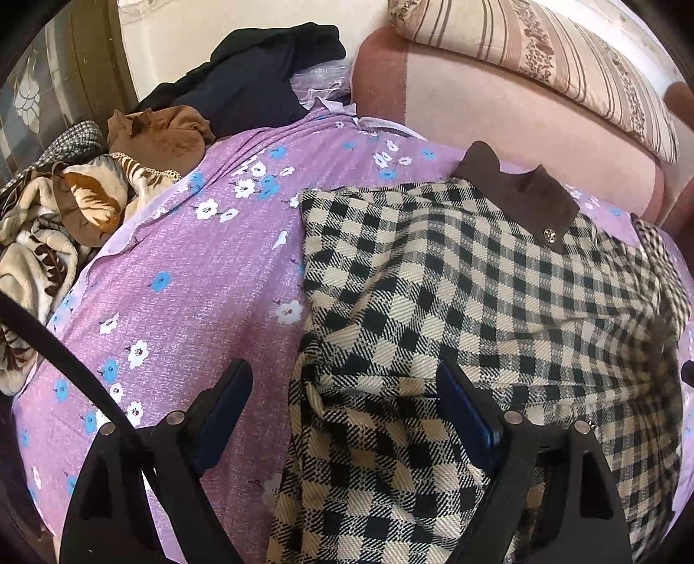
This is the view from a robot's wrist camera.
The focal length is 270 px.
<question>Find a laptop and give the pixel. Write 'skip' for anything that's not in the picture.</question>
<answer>skip</answer>
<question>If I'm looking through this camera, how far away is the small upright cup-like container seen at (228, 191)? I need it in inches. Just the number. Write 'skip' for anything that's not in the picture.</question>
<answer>skip</answer>
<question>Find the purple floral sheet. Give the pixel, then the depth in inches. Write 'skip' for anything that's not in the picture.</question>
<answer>(181, 278), 8.2 inches</answer>
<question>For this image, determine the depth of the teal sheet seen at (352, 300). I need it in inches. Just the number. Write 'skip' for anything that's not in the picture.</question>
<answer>skip</answer>
